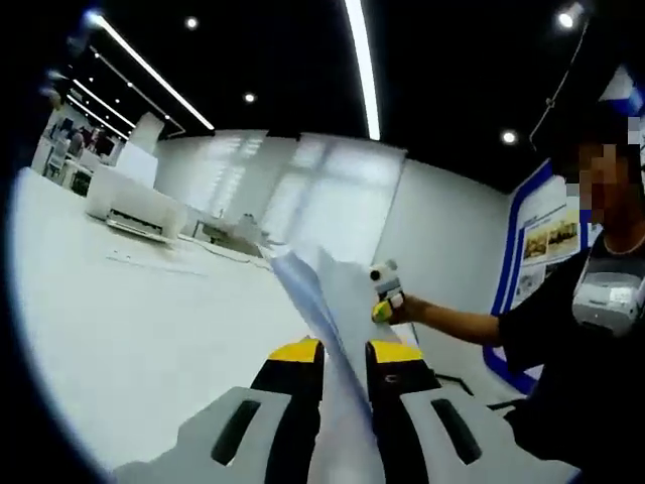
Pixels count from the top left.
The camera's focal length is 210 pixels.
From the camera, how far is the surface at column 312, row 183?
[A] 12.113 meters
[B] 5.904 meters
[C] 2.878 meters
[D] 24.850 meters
C
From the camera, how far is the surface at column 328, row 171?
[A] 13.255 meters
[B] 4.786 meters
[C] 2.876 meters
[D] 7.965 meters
C
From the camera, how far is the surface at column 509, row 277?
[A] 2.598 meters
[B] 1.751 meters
B
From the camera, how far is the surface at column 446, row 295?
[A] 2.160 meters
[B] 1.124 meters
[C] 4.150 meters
A
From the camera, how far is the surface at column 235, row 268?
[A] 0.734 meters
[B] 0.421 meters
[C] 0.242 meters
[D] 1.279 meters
A
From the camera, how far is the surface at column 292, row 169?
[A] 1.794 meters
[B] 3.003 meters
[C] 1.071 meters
B
